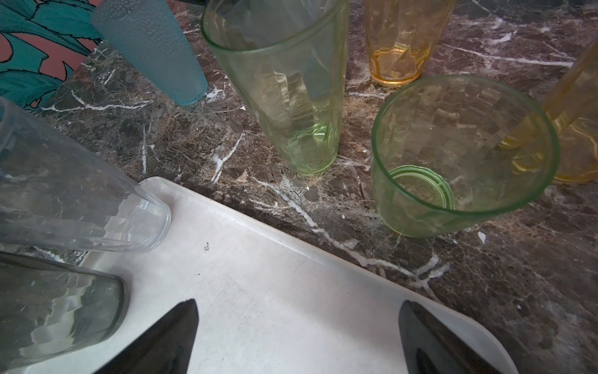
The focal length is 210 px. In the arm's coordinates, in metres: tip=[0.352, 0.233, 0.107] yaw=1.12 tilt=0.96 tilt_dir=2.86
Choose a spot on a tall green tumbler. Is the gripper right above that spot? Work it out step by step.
Tall green tumbler: at (291, 97)
Going straight down, the gripper lands at: (321, 311)
Error right in the picture ≈ 0.000 m
Error up in the picture ≈ 0.106 m
Picture right, in the arm's axes = (cos(yaw), sin(yaw)) = (cos(1.12), sin(1.12)) = (0.436, 0.900)
Picture up, in the arm's axes = (-sin(yaw), cos(yaw)) = (-0.900, 0.436)
Move = error right × picture right + error up × picture up = 0.000 × (0.436, 0.900) + 0.106 × (-0.900, 0.436) = (-0.095, 0.046) m
New position = tip + move = (0.352, 0.233) + (-0.095, 0.046) = (0.257, 0.279) m
Distance to move = √((-0.095)² + 0.046²) = 0.106 m
Lined up (within 0.02 m)? 0.106 ≥ 0.02, so no
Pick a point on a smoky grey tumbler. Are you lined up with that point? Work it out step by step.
Smoky grey tumbler: at (59, 317)
Going straight down, the gripper lands at: (321, 311)
Error right in the picture ≈ -0.194 m
Error up in the picture ≈ -0.006 m
Picture right, in the arm's axes = (cos(yaw), sin(yaw)) = (cos(1.12), sin(1.12)) = (0.436, 0.900)
Picture up, in the arm's axes = (-sin(yaw), cos(yaw)) = (-0.900, 0.436)
Move = error right × picture right + error up × picture up = -0.194 × (0.436, 0.900) + (-0.006) × (-0.900, 0.436) = (-0.079, -0.177) m
New position = tip + move = (0.352, 0.233) + (-0.079, -0.177) = (0.273, 0.056) m
Distance to move = √((-0.079)² + (-0.177)²) = 0.194 m
Lined up (within 0.02 m)? 0.194 ≥ 0.02, so no
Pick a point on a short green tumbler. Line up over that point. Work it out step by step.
Short green tumbler: at (462, 155)
Going straight down, the gripper lands at: (321, 311)
Error right in the picture ≈ 0.115 m
Error up in the picture ≈ 0.097 m
Picture right, in the arm's axes = (cos(yaw), sin(yaw)) = (cos(1.12), sin(1.12)) = (0.436, 0.900)
Picture up, in the arm's axes = (-sin(yaw), cos(yaw)) = (-0.900, 0.436)
Move = error right × picture right + error up × picture up = 0.115 × (0.436, 0.900) + 0.097 × (-0.900, 0.436) = (-0.037, 0.146) m
New position = tip + move = (0.352, 0.233) + (-0.037, 0.146) = (0.315, 0.379) m
Distance to move = √((-0.037)² + 0.146²) = 0.151 m
Lined up already (within 0.02 m)? 0.151 ≥ 0.02, so no
